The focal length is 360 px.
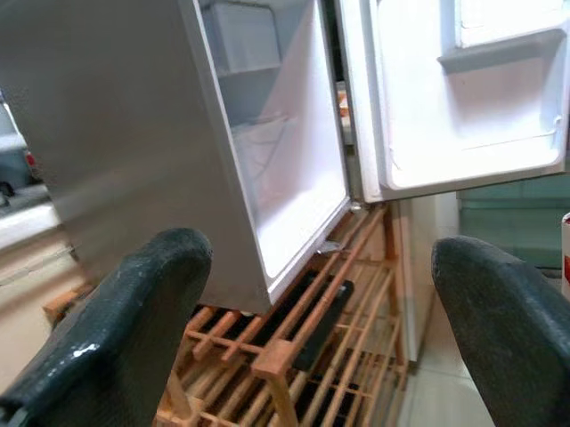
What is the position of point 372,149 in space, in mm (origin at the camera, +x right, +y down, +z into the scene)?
(165, -119, 700)

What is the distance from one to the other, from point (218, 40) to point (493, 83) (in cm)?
48.5

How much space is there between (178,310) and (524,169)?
2.333 feet

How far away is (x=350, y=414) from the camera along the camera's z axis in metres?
0.736

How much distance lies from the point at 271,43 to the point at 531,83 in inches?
18.48

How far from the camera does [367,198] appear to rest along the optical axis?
76.0 centimetres

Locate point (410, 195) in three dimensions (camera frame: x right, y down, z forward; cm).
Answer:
(23.6, -3.1, 69.6)

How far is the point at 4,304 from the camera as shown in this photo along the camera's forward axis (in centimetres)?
58.9

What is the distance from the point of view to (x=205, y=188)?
445mm

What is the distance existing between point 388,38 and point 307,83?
16.8 centimetres

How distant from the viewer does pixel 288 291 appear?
22.21 inches

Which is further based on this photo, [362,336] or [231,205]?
[362,336]

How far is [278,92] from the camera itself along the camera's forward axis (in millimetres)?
749

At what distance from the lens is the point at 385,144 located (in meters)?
0.673

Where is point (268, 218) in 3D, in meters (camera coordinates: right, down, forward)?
(-0.039, 0.014, 0.739)

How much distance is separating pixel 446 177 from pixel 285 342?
0.426 meters

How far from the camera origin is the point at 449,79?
0.651 m

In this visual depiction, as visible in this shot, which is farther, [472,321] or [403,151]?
[403,151]

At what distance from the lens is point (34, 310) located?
628mm

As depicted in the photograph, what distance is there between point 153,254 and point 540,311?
7.4cm

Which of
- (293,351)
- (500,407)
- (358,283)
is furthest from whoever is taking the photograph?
(358,283)

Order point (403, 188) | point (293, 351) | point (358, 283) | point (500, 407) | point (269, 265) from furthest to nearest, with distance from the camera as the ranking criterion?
point (358, 283)
point (403, 188)
point (269, 265)
point (293, 351)
point (500, 407)
